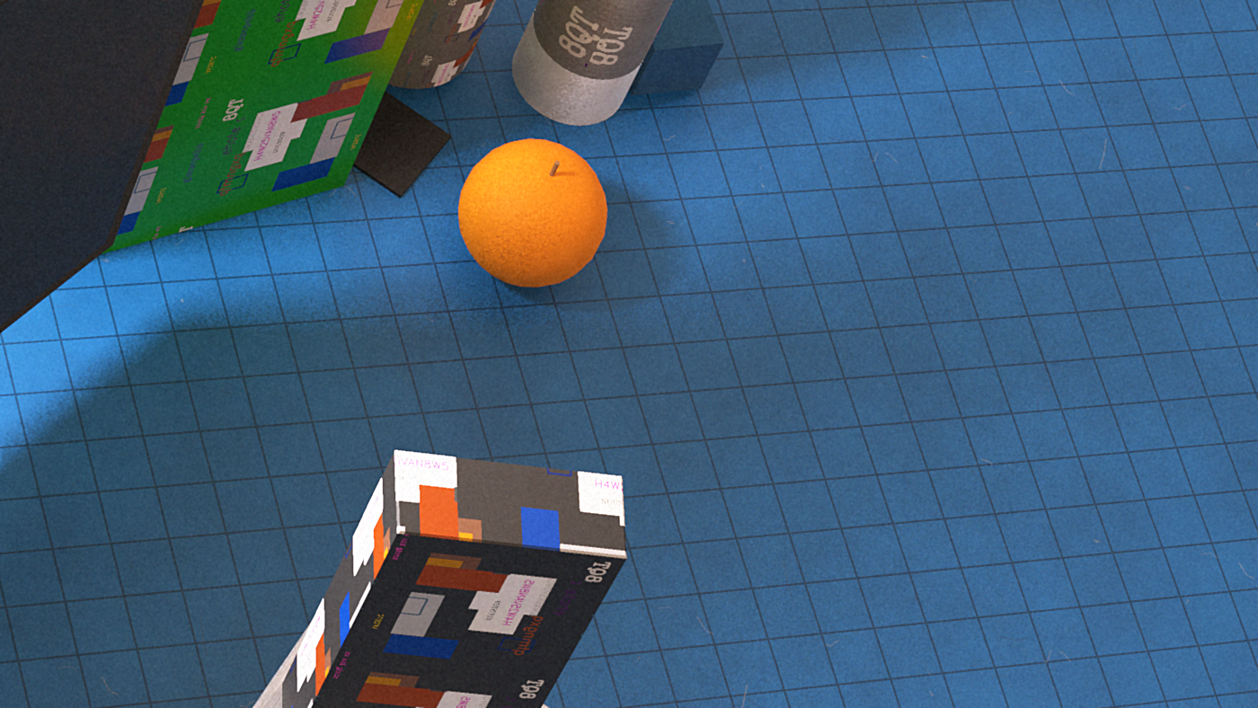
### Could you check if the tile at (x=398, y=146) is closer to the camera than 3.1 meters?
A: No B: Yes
B: Yes

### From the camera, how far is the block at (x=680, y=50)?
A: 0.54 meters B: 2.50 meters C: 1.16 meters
B: 2.50 meters

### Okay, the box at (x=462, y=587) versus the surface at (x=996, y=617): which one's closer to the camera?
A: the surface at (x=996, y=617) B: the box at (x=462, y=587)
B: the box at (x=462, y=587)

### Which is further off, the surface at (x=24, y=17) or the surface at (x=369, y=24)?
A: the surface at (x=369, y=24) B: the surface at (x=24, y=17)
A: the surface at (x=369, y=24)

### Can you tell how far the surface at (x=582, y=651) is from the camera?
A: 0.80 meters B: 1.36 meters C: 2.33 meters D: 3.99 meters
C: 2.33 meters

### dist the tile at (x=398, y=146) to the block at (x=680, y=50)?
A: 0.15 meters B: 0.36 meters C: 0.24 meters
A: 0.15 meters

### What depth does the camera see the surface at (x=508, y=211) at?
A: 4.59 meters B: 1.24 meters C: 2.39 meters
C: 2.39 meters

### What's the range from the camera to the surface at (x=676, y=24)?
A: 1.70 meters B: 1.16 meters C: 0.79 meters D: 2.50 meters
D: 2.50 meters

